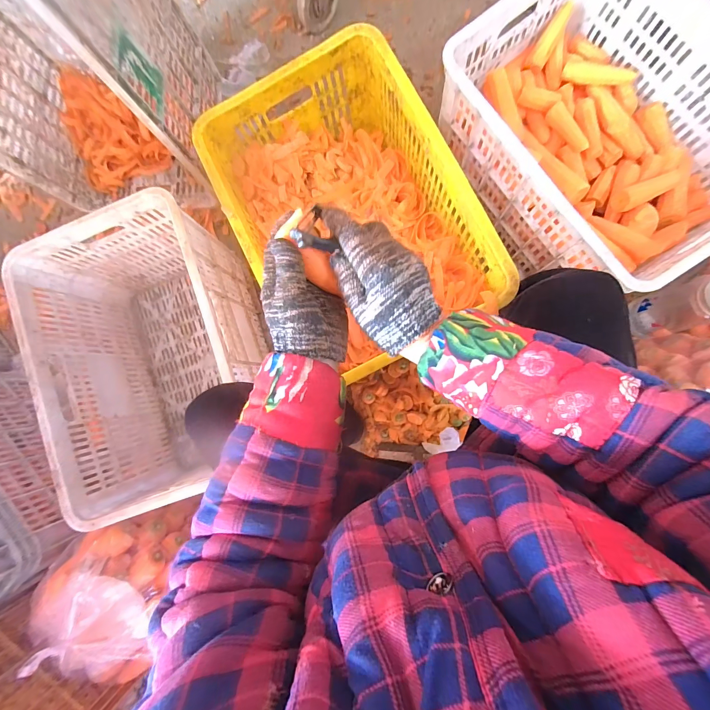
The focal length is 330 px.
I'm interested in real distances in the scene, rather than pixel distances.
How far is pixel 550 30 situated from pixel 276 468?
903mm

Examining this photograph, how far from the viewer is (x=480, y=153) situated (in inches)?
25.23

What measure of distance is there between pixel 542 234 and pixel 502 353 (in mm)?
492

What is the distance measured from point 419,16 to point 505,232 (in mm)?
626

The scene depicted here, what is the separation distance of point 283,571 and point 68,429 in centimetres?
59.6

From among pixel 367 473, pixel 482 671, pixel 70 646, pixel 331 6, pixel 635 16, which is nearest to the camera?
pixel 482 671

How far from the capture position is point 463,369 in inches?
10.36

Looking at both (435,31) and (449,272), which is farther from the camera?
(435,31)

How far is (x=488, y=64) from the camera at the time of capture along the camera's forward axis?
0.637 meters

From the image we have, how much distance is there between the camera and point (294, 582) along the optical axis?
254mm

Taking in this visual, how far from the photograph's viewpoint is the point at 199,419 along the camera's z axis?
417 millimetres

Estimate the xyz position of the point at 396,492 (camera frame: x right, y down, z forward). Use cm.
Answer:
(3.1, 10.4, 25.0)

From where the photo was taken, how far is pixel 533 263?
70.1cm

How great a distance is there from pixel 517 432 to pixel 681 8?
0.770 meters

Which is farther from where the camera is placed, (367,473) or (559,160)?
(559,160)

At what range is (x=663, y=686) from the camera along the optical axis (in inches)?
4.33

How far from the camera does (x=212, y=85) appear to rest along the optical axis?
808 mm

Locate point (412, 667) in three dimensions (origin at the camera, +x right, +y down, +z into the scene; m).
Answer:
(0.025, 0.135, 0.142)

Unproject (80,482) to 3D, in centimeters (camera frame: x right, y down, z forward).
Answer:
(-49.8, 23.1, 59.9)

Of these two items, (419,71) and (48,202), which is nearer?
(419,71)

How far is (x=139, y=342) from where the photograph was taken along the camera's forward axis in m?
0.864

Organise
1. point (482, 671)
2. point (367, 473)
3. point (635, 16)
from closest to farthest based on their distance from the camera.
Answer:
point (482, 671) < point (367, 473) < point (635, 16)

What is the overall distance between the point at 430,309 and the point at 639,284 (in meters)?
0.418
